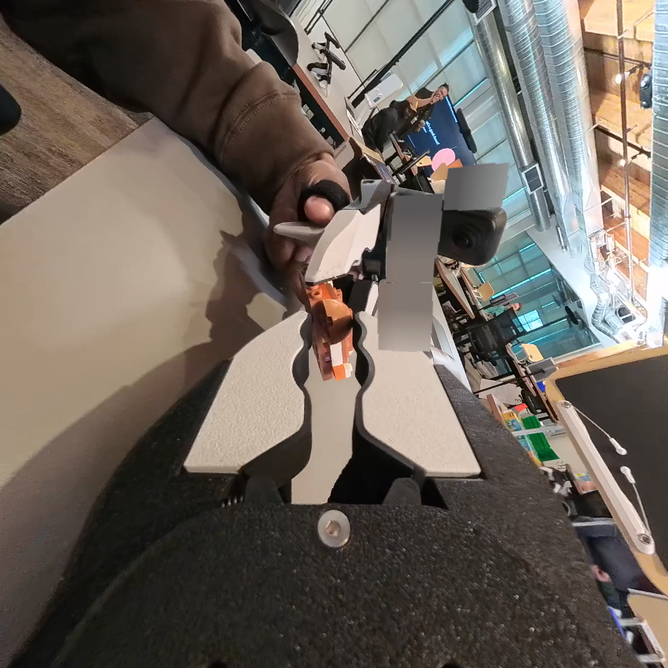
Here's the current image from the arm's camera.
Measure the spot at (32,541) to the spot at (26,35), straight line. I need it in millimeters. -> Approximately 337mm.
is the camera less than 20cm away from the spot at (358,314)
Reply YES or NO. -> YES.
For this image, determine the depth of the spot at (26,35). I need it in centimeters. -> Approximately 20.8cm.
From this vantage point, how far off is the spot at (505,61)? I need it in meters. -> Approximately 4.462m.
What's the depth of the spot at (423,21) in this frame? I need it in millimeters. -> Approximately 4397mm.
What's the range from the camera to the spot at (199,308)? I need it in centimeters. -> Approximately 18.7cm.
